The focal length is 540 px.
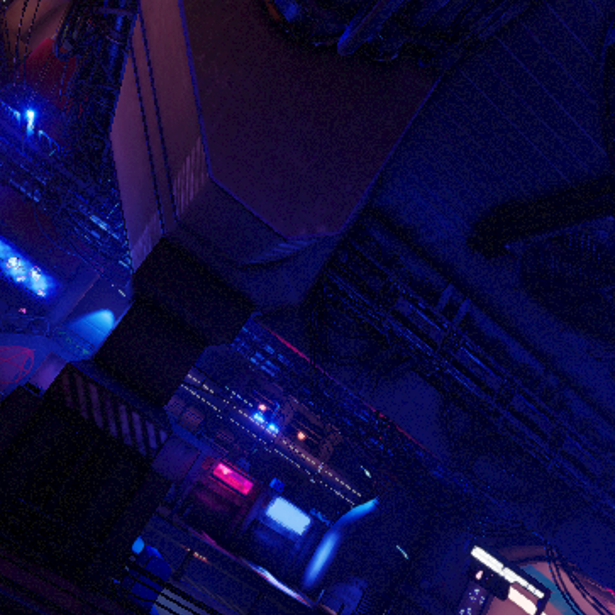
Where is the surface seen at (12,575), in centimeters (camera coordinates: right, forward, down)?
(-527, 899, 478)

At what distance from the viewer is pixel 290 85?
32.6 ft

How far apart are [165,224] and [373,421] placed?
2563 centimetres

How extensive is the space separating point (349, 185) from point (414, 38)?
271cm

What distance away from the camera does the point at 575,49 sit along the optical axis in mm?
10163

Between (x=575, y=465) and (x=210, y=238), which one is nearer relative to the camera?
(x=210, y=238)

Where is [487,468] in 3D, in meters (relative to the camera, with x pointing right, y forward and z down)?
(6.82, 21.47, 6.26)

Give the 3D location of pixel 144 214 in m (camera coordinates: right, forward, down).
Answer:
(-4.58, 14.84, -2.58)

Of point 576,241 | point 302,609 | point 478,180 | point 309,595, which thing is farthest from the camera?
point 309,595

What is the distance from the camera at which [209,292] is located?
13486 mm

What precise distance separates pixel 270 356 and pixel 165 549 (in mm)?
14538

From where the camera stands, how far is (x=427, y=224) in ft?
54.5

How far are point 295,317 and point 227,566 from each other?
16.3 m

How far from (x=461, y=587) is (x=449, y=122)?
36215 mm

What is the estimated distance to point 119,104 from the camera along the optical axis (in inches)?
622

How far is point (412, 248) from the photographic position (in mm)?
18095

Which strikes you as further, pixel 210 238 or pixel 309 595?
pixel 309 595

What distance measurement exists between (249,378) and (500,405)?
98.1 feet

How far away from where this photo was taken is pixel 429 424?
20525 millimetres

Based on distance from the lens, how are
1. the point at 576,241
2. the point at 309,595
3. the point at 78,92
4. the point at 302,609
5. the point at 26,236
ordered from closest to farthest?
the point at 576,241 → the point at 78,92 → the point at 302,609 → the point at 309,595 → the point at 26,236

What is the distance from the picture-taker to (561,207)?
12.6m

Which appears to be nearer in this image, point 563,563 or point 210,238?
point 210,238

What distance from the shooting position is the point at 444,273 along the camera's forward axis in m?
18.4
